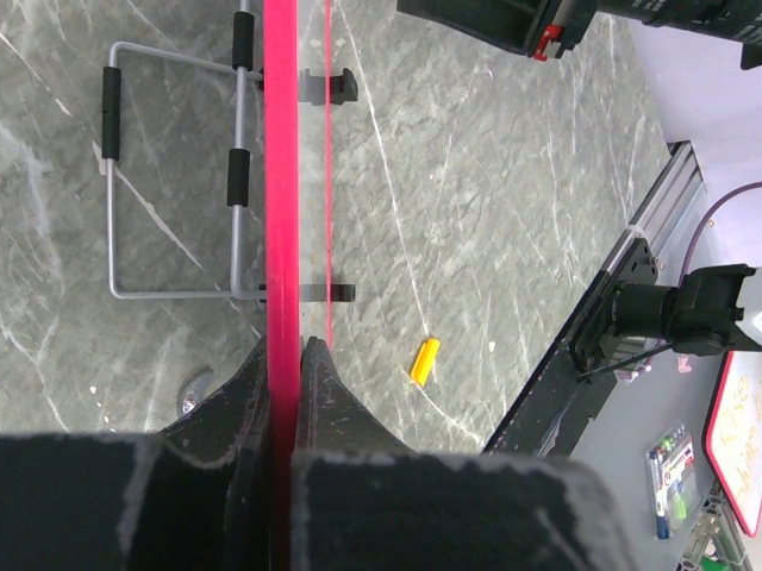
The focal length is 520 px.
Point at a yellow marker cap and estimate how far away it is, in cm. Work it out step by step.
Pixel: (428, 350)
Edge pixels: (415, 382), (434, 338)
Size in pixels = √((434 − 415)² + (382 − 338)²) = 48 px
Actual size ≈ 4.2 cm
Distance from the camera = focal length × actual size / size in pixels = 520 × 4.2 / 48 = 45.5 cm
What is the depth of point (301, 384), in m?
0.104
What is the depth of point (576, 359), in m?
0.585
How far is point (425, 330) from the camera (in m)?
0.460
